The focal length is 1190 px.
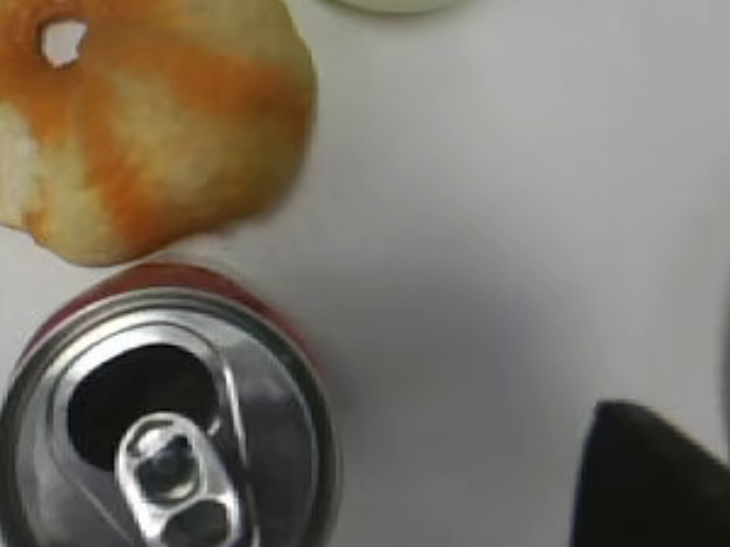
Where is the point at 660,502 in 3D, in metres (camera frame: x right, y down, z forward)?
(0.024, 0.019, 0.105)

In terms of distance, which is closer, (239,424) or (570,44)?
(239,424)

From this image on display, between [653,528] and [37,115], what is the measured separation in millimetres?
211

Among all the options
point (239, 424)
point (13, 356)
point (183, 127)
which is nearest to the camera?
point (239, 424)

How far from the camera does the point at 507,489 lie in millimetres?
331

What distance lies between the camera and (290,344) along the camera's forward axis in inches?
7.30

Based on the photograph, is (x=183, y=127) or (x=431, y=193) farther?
(x=431, y=193)

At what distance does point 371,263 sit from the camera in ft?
1.068

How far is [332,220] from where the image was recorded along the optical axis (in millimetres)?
324

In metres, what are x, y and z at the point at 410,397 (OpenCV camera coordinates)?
(0.012, 0.033, 0.328)

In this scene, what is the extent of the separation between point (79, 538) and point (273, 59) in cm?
13.8

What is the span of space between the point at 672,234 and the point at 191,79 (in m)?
0.142

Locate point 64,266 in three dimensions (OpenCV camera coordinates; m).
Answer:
(-0.081, -0.002, 0.316)

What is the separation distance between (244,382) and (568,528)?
0.567 ft

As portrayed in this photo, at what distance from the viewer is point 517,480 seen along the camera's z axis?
1.086 ft

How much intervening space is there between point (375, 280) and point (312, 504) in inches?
5.74

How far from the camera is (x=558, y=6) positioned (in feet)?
1.085

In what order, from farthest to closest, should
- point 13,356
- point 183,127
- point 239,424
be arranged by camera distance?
point 13,356 → point 183,127 → point 239,424

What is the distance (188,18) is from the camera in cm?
27.1

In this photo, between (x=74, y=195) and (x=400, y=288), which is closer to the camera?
(x=74, y=195)

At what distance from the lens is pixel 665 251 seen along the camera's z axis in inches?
13.17

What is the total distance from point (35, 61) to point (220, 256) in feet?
0.237

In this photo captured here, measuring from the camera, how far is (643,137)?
333mm
